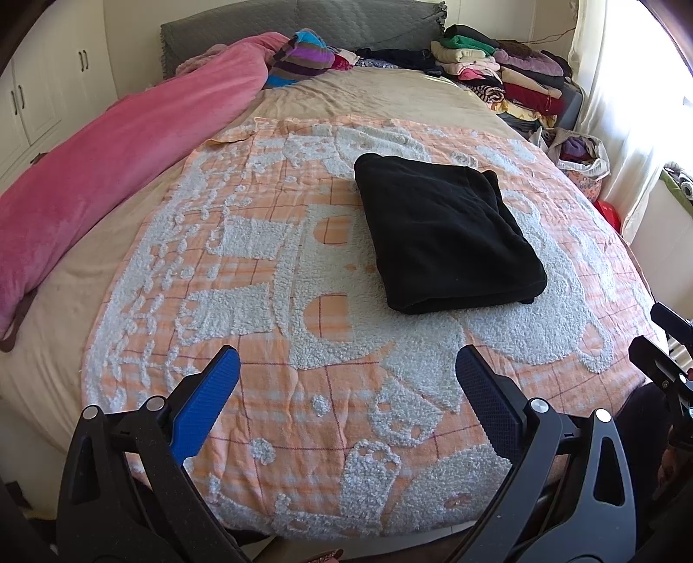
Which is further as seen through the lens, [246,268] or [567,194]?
[567,194]

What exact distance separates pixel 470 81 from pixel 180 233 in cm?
173.3

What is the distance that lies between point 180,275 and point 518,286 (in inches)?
15.50

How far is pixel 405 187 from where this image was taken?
29.8 centimetres

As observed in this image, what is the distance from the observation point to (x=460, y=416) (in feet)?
0.647

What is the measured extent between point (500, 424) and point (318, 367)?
0.179 metres

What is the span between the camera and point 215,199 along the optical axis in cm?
37.5

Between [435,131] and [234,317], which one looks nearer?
[234,317]

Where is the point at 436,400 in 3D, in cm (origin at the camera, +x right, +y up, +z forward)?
(8.0, -10.9, 20.8)

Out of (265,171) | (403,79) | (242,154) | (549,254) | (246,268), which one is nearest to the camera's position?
(246,268)

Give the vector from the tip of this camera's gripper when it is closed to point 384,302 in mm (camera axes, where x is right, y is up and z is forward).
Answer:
(40, 8, 142)

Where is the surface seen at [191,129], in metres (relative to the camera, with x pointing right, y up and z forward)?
(-0.374, 0.356, 0.495)

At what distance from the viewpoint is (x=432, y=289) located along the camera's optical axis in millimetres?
234

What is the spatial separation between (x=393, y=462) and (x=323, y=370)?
0.333 ft

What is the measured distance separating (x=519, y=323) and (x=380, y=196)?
218 mm

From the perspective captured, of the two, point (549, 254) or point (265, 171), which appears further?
point (265, 171)

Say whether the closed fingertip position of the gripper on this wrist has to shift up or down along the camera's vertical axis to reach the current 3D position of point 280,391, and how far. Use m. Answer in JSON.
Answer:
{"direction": "down", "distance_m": 0.064}

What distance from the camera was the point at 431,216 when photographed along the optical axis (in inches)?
10.27

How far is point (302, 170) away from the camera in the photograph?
431mm

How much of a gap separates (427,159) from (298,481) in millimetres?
543

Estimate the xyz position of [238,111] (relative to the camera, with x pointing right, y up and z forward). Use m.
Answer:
(-0.322, 0.492, 0.643)

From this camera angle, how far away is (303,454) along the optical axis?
0.183 m

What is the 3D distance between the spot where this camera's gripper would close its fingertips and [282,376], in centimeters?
11.7

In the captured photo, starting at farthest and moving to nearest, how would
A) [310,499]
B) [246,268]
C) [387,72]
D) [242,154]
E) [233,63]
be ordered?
[387,72]
[233,63]
[242,154]
[246,268]
[310,499]

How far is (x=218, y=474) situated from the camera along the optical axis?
16.4 cm

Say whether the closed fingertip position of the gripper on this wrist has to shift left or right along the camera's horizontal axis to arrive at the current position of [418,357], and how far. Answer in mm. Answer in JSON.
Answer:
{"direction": "right", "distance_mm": 67}

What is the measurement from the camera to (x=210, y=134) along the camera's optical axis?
0.561m
